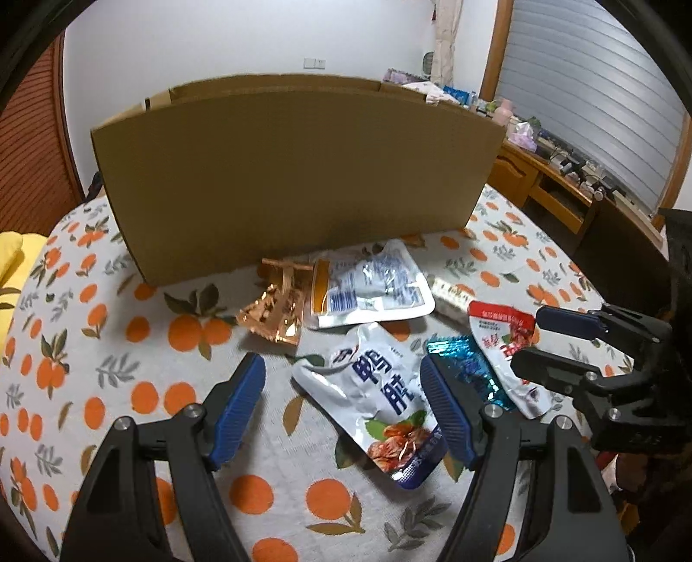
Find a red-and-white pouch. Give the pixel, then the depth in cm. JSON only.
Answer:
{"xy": [506, 341], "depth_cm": 15.6}

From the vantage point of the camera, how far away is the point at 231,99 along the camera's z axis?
0.312 feet

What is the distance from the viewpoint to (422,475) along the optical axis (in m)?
0.091

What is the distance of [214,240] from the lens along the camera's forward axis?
0.155m

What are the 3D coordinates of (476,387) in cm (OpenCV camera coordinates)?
(7.3, 5.5, 12.5)

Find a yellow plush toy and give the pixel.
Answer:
(12,255)

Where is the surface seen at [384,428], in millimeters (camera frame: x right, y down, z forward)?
(18, 65, 108)

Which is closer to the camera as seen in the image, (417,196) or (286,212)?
(286,212)

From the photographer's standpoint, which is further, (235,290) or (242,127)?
(235,290)

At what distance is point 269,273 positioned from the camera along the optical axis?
0.601 ft

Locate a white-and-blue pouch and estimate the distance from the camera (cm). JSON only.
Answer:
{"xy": [380, 397], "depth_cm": 11.4}

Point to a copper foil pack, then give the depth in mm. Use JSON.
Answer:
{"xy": [276, 306], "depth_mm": 145}

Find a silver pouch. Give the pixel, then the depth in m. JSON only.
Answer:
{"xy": [372, 285], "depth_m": 0.169}

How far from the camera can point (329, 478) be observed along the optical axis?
100mm

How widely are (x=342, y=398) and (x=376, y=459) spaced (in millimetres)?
34

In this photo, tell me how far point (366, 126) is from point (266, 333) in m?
0.132

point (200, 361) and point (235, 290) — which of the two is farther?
point (235, 290)

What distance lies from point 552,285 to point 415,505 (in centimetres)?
25.7

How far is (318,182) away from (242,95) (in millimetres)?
73

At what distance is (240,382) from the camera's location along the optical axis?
0.090 metres

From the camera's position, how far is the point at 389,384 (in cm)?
12.0

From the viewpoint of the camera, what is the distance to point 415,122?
14.3cm

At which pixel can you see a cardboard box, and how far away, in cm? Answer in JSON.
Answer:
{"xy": [294, 173], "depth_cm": 14.4}
